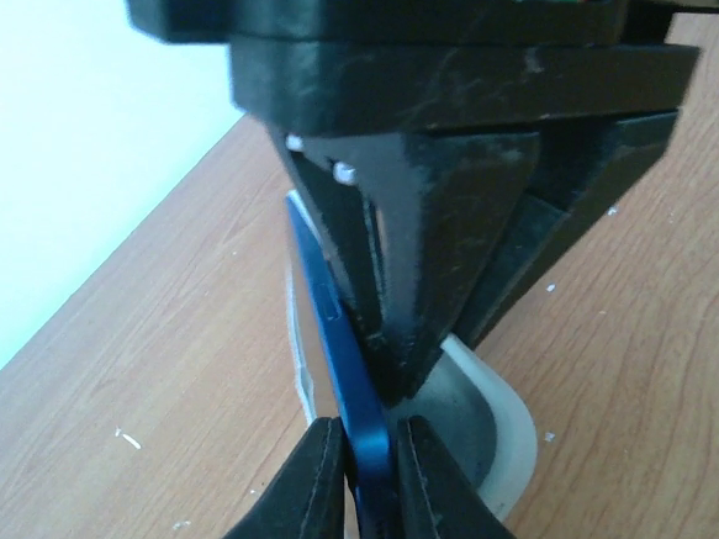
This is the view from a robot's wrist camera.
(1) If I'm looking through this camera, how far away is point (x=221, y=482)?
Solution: 8.7 inches, roughly.
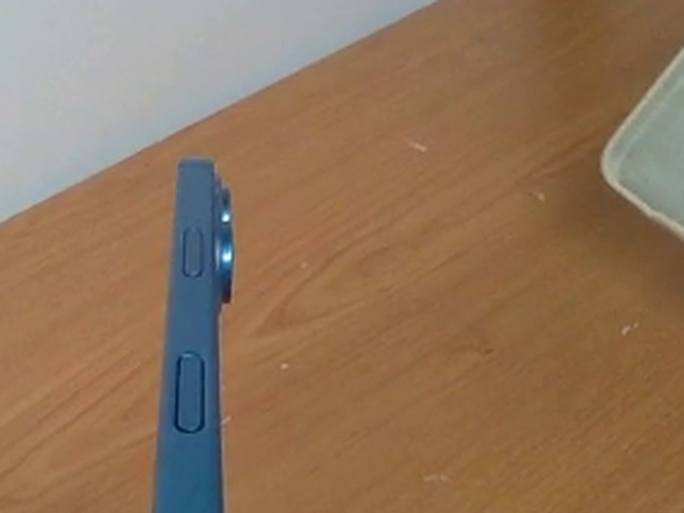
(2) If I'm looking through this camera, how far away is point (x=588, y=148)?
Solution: 19.3 inches, roughly.
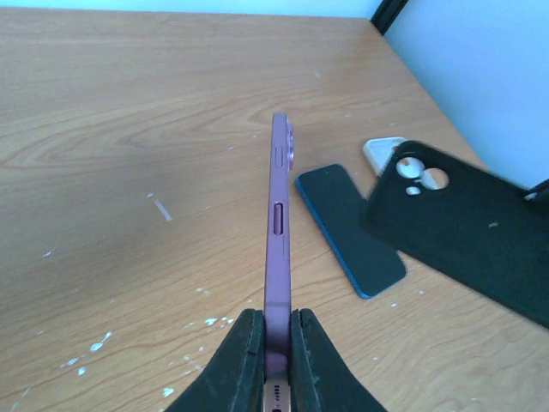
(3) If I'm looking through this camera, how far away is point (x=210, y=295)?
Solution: 11.0 inches, roughly.
